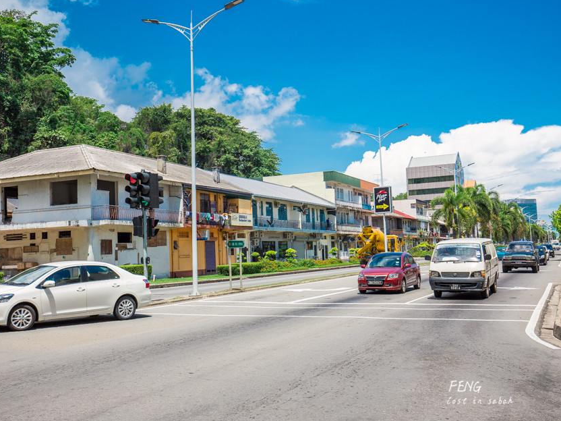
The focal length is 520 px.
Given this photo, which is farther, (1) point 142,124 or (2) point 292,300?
(1) point 142,124

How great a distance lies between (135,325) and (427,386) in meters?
7.74

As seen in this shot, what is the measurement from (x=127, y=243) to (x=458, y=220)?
42.8m

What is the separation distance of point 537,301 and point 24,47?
166 ft

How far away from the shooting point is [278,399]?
5925mm

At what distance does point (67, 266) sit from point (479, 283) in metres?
12.6

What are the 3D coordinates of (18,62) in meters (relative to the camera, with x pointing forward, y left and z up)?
(50.08, 25.62, 14.47)

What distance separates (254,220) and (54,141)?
789 inches

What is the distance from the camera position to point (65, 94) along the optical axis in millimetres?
53171

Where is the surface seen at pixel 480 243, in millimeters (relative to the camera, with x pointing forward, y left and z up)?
(18209, -6885, -1127)

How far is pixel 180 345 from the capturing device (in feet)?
30.9

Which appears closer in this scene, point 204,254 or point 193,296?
point 193,296

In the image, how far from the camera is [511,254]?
114 ft

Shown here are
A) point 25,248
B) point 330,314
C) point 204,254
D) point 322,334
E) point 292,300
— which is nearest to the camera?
point 322,334

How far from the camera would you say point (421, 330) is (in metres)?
11.1

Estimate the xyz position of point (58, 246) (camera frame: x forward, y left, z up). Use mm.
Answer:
(32758, 14148, -2298)

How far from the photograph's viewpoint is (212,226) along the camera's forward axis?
41728mm

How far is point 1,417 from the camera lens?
17.4 ft

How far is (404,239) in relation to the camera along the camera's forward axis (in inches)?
2993

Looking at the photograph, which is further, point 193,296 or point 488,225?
point 488,225

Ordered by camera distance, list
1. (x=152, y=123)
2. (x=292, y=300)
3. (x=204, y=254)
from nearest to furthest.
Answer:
(x=292, y=300) → (x=204, y=254) → (x=152, y=123)

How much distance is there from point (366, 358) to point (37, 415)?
4809mm

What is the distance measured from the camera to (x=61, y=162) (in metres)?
33.4
